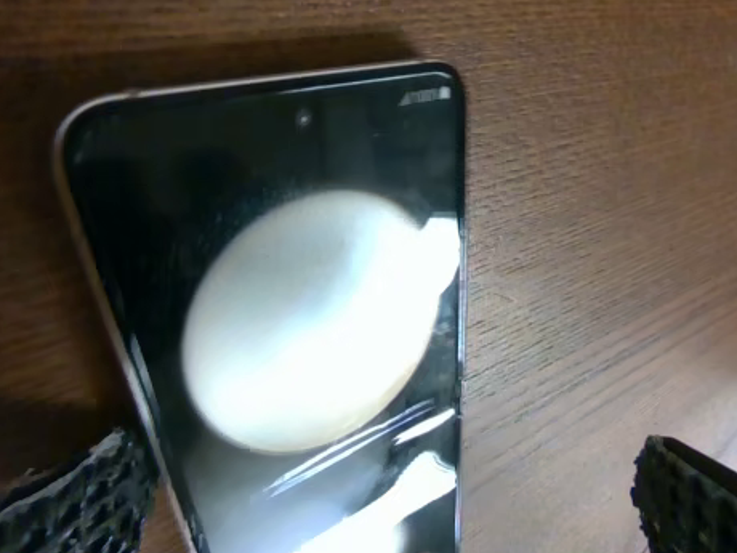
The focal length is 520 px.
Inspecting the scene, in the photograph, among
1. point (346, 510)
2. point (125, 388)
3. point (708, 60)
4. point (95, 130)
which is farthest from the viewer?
point (708, 60)

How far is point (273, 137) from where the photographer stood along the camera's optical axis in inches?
3.39

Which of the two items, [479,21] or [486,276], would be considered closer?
[479,21]

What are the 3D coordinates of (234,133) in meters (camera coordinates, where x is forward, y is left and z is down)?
(0.083, 0.021, -0.022)

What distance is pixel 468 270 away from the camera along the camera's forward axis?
0.133 metres

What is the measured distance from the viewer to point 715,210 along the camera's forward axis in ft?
0.646

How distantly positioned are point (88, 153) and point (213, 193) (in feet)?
0.058

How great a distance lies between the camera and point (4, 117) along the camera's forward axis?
7.4 centimetres

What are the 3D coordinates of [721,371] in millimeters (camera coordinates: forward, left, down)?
(263, -189, 51)

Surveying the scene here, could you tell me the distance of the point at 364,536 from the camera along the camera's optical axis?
134mm

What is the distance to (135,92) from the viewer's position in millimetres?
80

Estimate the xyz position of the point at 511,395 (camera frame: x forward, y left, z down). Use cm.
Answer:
(16.1, -4.5, 3.7)

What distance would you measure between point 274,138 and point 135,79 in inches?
0.85

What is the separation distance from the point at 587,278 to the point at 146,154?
0.442ft

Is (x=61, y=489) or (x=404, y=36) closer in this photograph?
(x=61, y=489)

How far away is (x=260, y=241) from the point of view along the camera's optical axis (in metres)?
0.091

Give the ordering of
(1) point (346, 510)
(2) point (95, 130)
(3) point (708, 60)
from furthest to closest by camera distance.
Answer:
(3) point (708, 60) > (1) point (346, 510) > (2) point (95, 130)

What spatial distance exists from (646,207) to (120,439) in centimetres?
16.4

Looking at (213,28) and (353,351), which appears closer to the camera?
(213,28)

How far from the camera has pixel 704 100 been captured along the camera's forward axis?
0.545 feet

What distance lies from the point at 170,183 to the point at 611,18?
117mm

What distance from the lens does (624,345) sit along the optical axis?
7.55 inches
